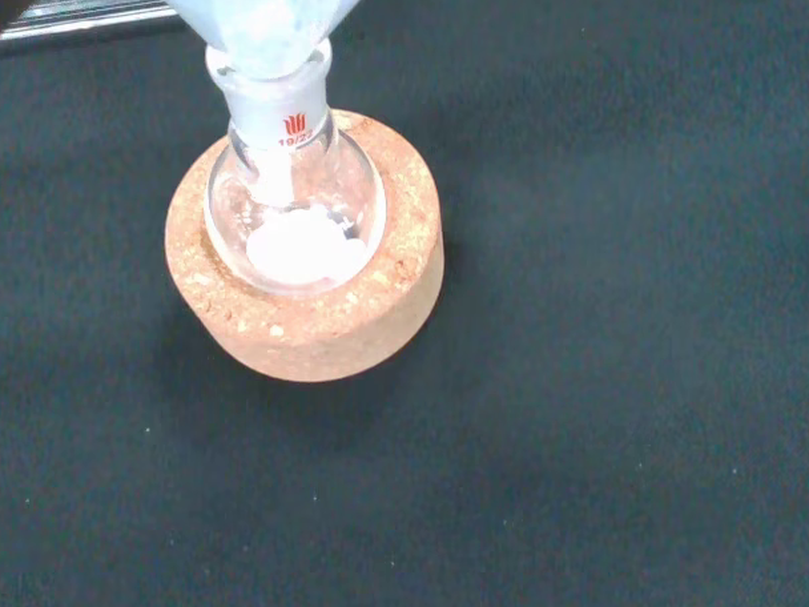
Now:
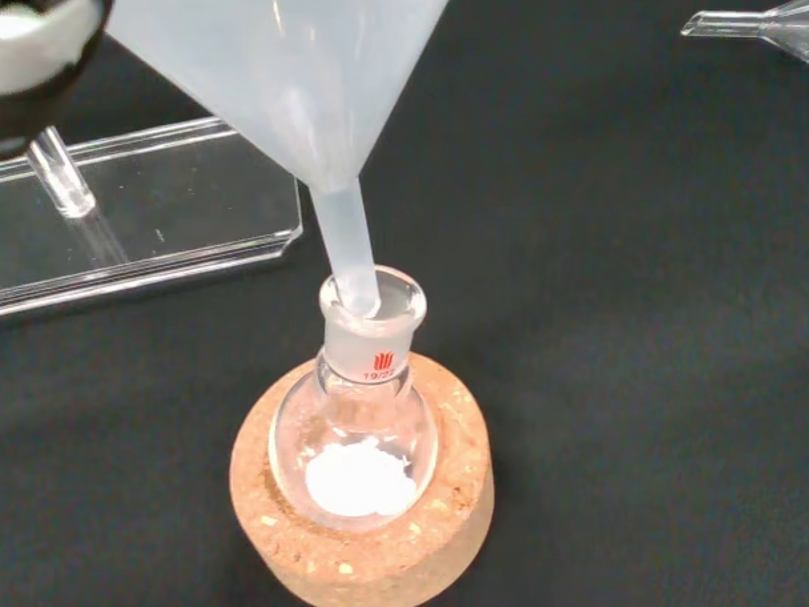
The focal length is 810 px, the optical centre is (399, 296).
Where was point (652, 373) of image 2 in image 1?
[627, 162]
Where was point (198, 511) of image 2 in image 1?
[139, 268]
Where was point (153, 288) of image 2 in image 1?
[105, 31]
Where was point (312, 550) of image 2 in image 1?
[243, 311]
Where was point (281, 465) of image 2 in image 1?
[216, 226]
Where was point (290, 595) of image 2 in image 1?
[227, 355]
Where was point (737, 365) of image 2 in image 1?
[719, 160]
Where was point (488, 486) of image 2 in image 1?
[436, 263]
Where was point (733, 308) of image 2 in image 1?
[727, 98]
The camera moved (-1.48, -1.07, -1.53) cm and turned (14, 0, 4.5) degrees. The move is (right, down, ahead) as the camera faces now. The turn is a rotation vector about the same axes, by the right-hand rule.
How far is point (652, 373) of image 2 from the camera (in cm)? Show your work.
Same point in image 1: (627, 162)
Lens distortion: small
Without the rotation = (627, 162) rotated by (-14, 0, -4.5) degrees = (621, 344)
Parallax in x = 621 - 652 = -31 px
Pixels from centre = 621 - 399 = 222 px
Depth = (focal length * move right - pixels from centre * move ahead) / parallax = (810 * (-1.48) - 222 * (-1.53)) / (-31) = (-1198.8 - (-339.66)) / (-31) = -859.14 / (-31) = 27.7 cm
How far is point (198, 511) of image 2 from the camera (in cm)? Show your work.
Same point in image 1: (139, 268)
Lens distortion: small
Without the rotation = (139, 268) rotated by (-14, 0, -4.5) degrees = (139, 490)
Parallax in x = 139 - 198 = -59 px
Pixels from centre = 139 - 399 = -260 px
Depth = (focal length * move right - pixels from centre * move ahead) / parallax = (810 * (-1.48) - (-260) * (-1.53)) / (-59) = (-1198.8 - 397.8) / (-59) = -1596.6 / (-59) = 27.1 cm
